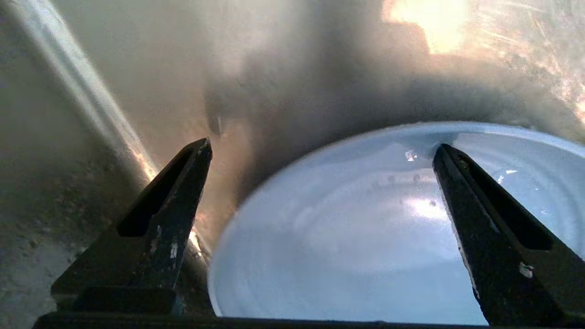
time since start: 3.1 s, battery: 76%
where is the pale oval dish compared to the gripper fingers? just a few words below and between the fingers
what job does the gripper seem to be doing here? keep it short maybe picking up or washing a dish
How far do you reckon pixel (242, 47) is from the plate seen at (365, 246)? A rough figure will do. 4 inches
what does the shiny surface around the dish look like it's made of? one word metal
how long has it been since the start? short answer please 3.1 seconds
camera to the plate seen at (365, 246) distance pls
A rough figure will do. 6 inches
Work out how far pixel (538, 282) is from the camera's viewpoint. A rough figure will do. 3 inches
If I'm looking through this camera, how far away is pixel (323, 154)? A rough figure will do. 5 inches
